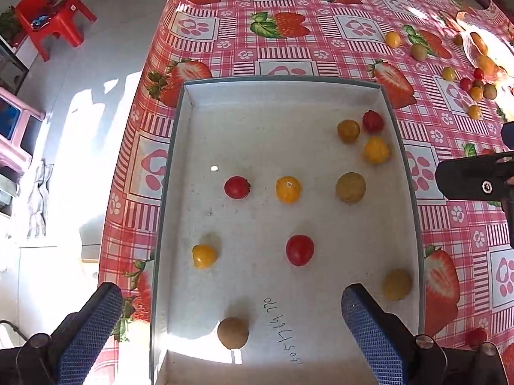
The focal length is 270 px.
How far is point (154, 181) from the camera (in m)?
0.241
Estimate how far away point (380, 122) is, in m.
0.222
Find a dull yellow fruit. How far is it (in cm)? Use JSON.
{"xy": [398, 282], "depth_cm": 17.3}
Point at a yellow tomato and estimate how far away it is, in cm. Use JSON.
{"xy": [288, 187], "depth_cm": 20.7}
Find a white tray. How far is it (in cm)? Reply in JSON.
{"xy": [262, 129], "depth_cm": 25.0}
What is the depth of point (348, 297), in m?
0.100
